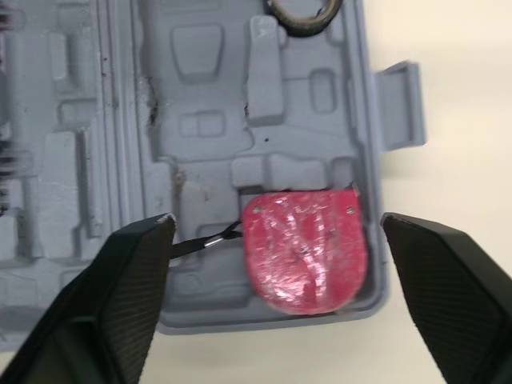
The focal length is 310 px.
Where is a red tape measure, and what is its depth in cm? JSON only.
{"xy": [306, 249], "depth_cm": 14.2}
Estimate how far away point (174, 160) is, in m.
0.161
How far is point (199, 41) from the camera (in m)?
0.162
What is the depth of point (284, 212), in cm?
14.4
